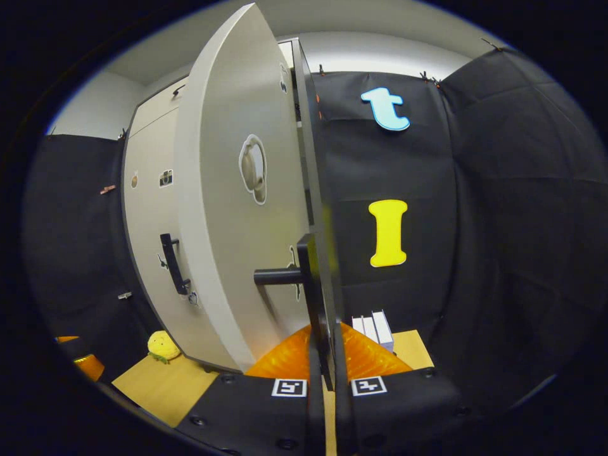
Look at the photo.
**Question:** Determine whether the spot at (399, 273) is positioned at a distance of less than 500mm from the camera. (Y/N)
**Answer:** N.

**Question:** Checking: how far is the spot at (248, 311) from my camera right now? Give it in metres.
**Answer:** Maybe 0.095m.

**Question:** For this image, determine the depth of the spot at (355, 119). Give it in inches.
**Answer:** The depth is 21.5in.

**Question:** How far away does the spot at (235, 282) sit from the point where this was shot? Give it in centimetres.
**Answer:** Around 9.0cm.

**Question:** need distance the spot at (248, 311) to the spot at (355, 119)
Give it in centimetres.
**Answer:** Somewhere around 66.2cm.

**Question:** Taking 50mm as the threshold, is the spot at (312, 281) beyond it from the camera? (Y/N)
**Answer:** Y.

